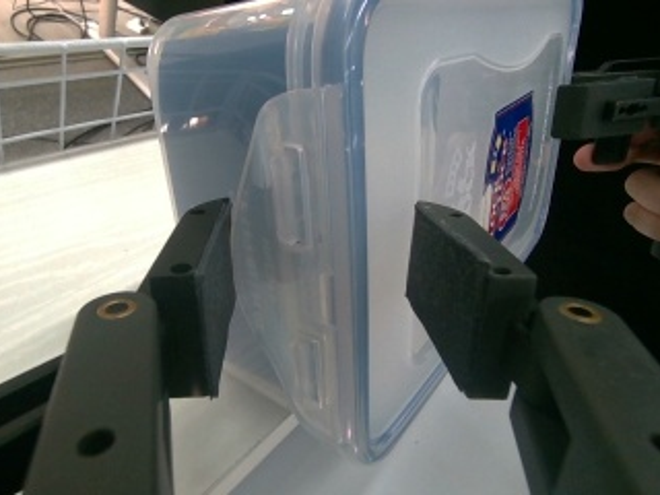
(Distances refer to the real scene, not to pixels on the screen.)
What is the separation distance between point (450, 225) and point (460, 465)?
0.389 metres

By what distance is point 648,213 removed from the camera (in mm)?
254

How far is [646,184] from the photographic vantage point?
250 millimetres

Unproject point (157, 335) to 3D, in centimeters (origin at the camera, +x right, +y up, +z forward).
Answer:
(-2.7, -1.4, 6.7)

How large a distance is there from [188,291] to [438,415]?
420 millimetres

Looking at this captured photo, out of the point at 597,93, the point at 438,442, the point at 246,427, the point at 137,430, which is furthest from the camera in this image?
the point at 438,442

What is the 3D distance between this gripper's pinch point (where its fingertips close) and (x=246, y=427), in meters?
0.267

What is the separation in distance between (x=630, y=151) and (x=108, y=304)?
0.890ft

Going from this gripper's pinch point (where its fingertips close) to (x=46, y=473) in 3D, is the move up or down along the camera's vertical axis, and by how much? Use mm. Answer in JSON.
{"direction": "down", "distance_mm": 17}

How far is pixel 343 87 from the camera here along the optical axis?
95 millimetres

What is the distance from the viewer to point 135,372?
0.059m

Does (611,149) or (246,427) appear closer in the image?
(611,149)

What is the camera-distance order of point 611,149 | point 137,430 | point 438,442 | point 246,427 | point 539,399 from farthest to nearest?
point 438,442 → point 246,427 → point 611,149 → point 539,399 → point 137,430

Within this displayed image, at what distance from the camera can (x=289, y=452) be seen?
353 millimetres

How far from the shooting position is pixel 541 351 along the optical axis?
2.82 inches

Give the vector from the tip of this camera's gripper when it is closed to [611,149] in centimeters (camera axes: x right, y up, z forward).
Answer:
(14.0, 5.6, 12.3)

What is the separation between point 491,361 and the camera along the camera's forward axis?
0.281 feet

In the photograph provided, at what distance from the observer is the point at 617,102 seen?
0.652 feet

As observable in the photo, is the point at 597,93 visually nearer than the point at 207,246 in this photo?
No

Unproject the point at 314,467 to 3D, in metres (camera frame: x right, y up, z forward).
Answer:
(-0.013, -0.175, 0.356)

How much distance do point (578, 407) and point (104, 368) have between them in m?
0.063

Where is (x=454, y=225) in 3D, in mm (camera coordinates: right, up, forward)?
(27, 5, 101)

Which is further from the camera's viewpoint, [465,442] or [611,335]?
[465,442]

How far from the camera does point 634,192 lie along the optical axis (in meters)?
0.259

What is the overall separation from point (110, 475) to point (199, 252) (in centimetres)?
4.6

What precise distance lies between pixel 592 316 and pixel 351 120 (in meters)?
0.058

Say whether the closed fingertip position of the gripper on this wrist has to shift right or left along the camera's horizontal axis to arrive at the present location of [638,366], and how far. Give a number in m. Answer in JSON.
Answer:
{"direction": "right", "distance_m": 0.042}
